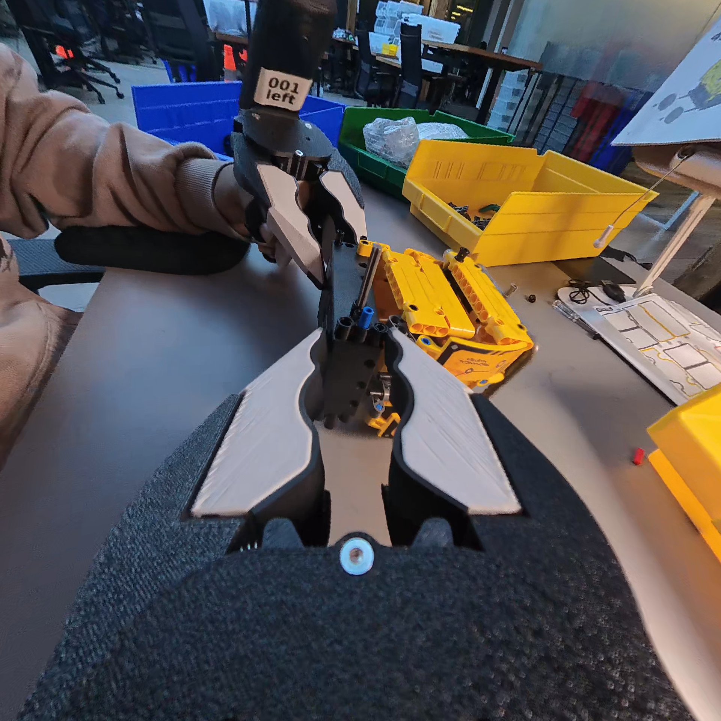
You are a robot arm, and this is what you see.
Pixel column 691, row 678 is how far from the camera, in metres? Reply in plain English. The distance from the camera to pixel column 691, row 678 is 0.150 m.
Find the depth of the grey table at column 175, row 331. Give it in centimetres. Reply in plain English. In this image, the depth of the grey table at column 175, row 331 is roughly 26.0 cm.
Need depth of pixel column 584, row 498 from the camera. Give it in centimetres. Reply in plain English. Pixel column 584, row 498 is at a depth of 20.8 cm.
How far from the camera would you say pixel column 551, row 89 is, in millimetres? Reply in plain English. Measured from the camera, pixel column 551, row 89 is 4289 mm away.
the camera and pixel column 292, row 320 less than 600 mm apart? yes
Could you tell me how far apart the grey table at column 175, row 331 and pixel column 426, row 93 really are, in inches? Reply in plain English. In the real scene, the grey table at column 175, row 331 and pixel column 426, row 93 are separated by 173.4 in, point to point.
